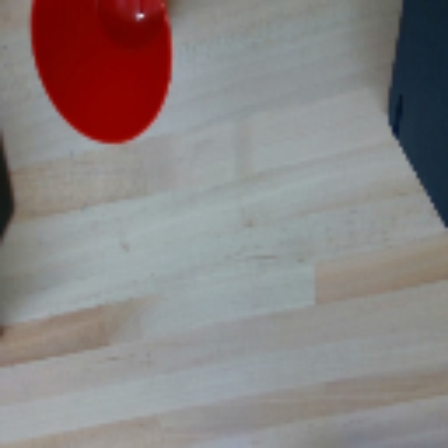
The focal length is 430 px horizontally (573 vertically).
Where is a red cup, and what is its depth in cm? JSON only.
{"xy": [106, 64], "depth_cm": 28.4}
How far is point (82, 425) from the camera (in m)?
0.460
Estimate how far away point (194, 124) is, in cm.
34.1
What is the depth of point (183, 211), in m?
0.370
